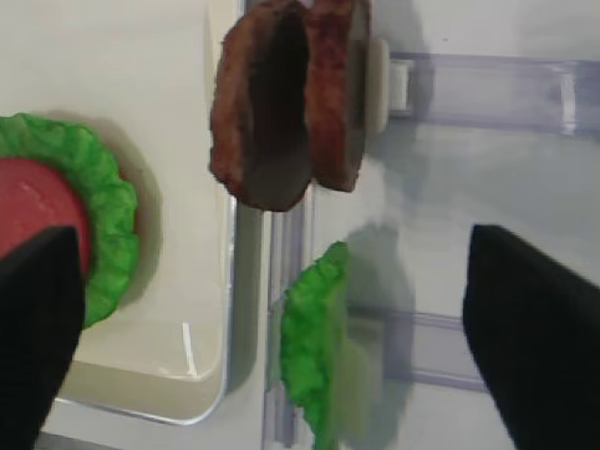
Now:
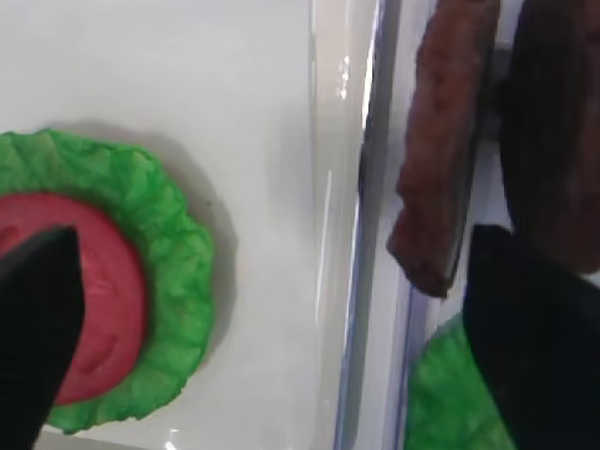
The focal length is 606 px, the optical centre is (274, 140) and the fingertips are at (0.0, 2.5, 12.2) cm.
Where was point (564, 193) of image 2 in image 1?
[306, 124]
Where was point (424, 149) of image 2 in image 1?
[220, 96]
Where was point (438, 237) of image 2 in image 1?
[232, 154]
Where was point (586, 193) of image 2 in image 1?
[313, 121]
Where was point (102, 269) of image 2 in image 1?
[55, 214]
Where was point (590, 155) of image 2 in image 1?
[310, 95]
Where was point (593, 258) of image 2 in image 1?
[332, 171]
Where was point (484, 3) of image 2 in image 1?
[270, 8]
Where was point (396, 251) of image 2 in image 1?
[211, 168]
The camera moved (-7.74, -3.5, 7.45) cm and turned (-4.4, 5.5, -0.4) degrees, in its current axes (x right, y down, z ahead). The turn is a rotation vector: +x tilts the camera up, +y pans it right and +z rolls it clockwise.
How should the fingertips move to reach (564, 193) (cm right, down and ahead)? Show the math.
In image 1: (306, 124)
Lens distortion: small
Corrected for the turn = (306, 124) rotated by (4.4, -5.5, 0.4) degrees = (248, 77)
Disparity in x = 248 − 564 = -316 px
Pixels from centre = 248 − 274 = -26 px
Depth = (focal length × move right − pixels from centre × move ahead) ÷ disparity = (606 × (-7.74) − (-26) × 7.45) ÷ (-316) = (-4690.44 − (-193.7)) ÷ (-316) = -4496.74 ÷ (-316) = 14.2 cm
Right of the camera = (x − centre x) × depth ÷ focal length = (564 − 274) × 14.2 ÷ 606 = 6.8 cm
Down from the camera = (y − centre y) × depth ÷ focal length = (193 − 140) × 14.2 ÷ 606 = 1.2 cm
Offset = (right, down, depth) − fingertips = (6.8, 1.2, 14.2) − (0.0, 2.5, 12.2) = (6.8, -1.3, 2.0) cm
Would the fingertips close on that exact spot? no
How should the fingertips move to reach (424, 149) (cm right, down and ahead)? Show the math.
In image 1: (220, 96)
Lens distortion: small
Corrected for the turn = (220, 96) rotated by (4.4, -5.5, 0.4) degrees = (160, 47)
Disparity in x = 160 − 424 = -264 px
Pixels from centre = 160 − 274 = -114 px
Depth = (focal length × move right − pixels from centre × move ahead) ÷ disparity = (606 × (-7.74) − (-114) × 7.45) ÷ (-264) = (-4690.44 − (-849.3)) ÷ (-264) = -3841.14 ÷ (-264) = 14.5 cm
Right of the camera = (x − centre x) × depth ÷ focal length = (424 − 274) × 14.5 ÷ 606 = 3.6 cm
Down from the camera = (y − centre y) × depth ÷ focal length = (149 − 140) × 14.5 ÷ 606 = 0.2 cm
Offset = (right, down, depth) − fingertips = (3.6, 0.2, 14.5) − (0.0, 2.5, 12.2) = (3.6, -2.3, 2.3) cm
Would the fingertips close on that exact spot? no
